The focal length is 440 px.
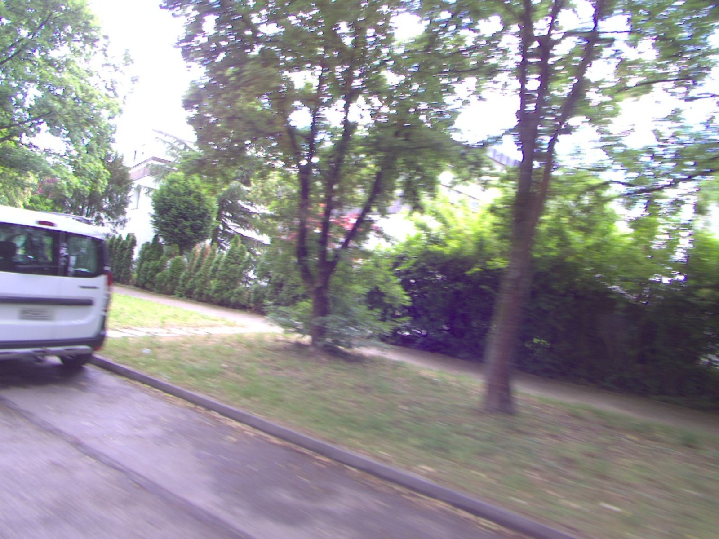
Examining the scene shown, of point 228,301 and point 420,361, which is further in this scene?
point 228,301

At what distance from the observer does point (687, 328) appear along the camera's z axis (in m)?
8.19

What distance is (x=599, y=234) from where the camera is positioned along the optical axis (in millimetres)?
8927

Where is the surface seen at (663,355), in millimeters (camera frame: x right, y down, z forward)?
(6367, 1737, 9191)

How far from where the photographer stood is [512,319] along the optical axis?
5.07 metres

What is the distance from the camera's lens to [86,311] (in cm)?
508

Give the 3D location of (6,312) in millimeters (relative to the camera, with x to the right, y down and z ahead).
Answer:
(-3463, 408, 4369)

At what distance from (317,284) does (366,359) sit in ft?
5.09

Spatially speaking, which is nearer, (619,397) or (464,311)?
(619,397)

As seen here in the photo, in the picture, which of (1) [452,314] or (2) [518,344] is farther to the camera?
(1) [452,314]

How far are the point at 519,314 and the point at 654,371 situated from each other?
560 cm

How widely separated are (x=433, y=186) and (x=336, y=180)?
7.05 feet

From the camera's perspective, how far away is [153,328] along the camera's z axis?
8.50 meters

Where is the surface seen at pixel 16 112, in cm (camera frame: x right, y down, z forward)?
(-1114, -491, 1463)

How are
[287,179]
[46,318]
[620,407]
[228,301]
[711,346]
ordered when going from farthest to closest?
[228,301], [287,179], [711,346], [620,407], [46,318]

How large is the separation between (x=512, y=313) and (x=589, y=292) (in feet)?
17.5

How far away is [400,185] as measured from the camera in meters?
9.79

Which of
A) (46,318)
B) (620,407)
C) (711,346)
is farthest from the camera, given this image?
(711,346)

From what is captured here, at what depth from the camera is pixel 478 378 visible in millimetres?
7998

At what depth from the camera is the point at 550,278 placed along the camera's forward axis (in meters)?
9.62

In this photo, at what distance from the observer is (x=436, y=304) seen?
10819 mm

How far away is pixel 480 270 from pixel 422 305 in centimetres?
246

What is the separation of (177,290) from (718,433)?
15.2 m
